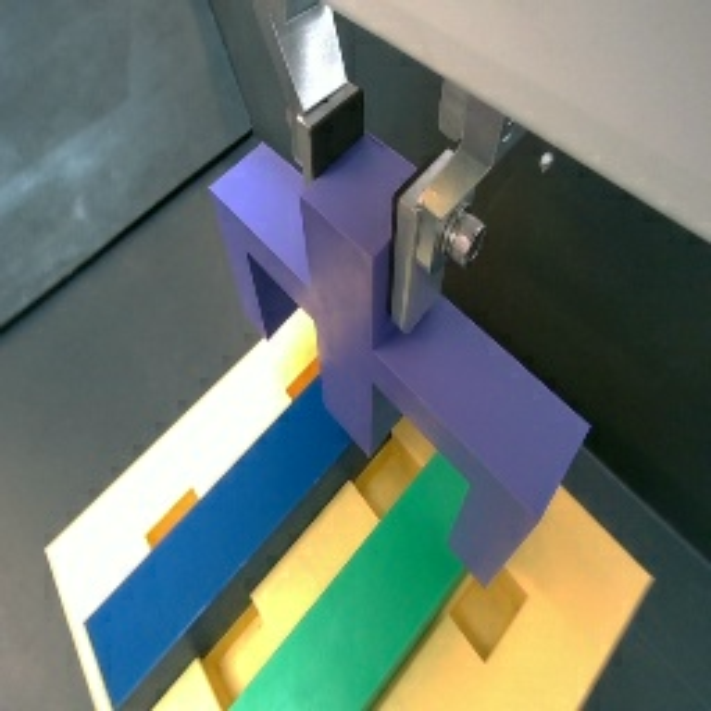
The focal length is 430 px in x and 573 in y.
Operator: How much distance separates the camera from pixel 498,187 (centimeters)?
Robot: Roughly 28.2 centimeters
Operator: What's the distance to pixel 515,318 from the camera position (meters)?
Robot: Roughly 0.305 meters
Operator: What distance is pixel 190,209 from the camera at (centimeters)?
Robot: Roughly 44.6 centimeters
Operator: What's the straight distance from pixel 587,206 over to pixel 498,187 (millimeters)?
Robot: Roughly 58 millimeters
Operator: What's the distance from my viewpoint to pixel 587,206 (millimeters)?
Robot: Roughly 241 millimeters
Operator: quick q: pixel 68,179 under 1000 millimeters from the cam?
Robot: Yes
